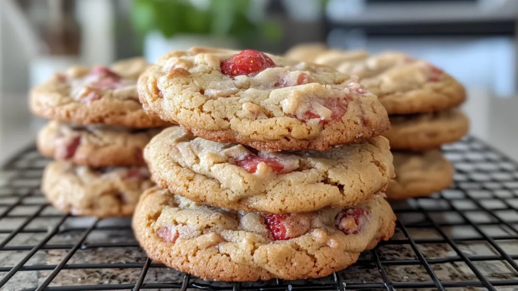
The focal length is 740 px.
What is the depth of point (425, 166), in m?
0.306
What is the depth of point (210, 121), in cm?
22.5
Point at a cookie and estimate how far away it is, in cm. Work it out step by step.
Pixel: (256, 238)
Edges: (136, 235), (389, 238)
Apparent size = √((389 − 136)² + (238 − 235)²) = 253 px
True size ≈ 8.1 cm
Distance from the camera = focal length × true size / apparent size = 740 × 8.1 / 253 = 23.7 cm
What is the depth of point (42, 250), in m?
0.261
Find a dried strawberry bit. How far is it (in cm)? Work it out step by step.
Pixel: (246, 63)
Edges: (220, 67), (273, 61)
Apparent size = √((273 − 220)² + (67 − 61)²) = 53 px
True size ≈ 1.8 cm
Distance from the camera = focal length × true size / apparent size = 740 × 1.8 / 53 = 25.1 cm
